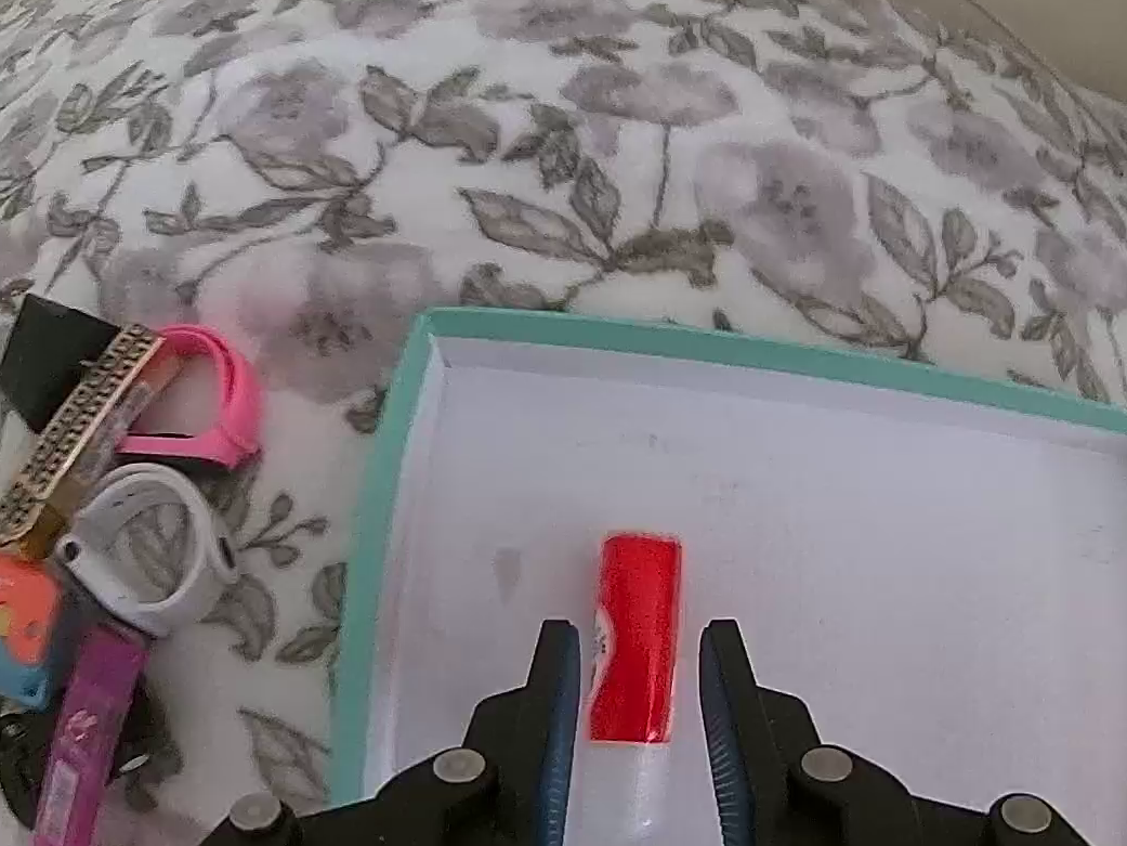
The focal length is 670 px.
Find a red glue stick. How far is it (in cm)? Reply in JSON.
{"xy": [637, 564], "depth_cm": 15.1}
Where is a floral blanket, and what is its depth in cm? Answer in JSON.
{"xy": [283, 139], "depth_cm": 21.9}
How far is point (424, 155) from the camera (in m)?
0.222
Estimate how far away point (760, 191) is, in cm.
23.1
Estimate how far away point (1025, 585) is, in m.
0.195
